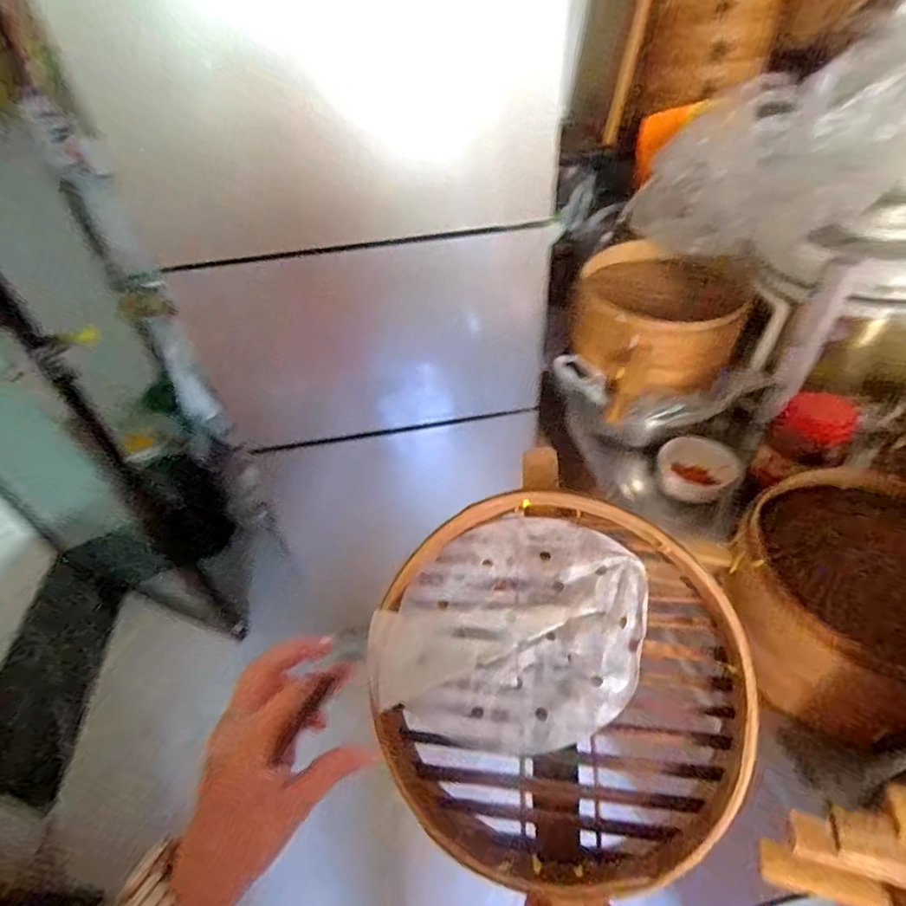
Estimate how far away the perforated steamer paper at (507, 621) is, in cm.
35.4
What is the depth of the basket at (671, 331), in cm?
75.9
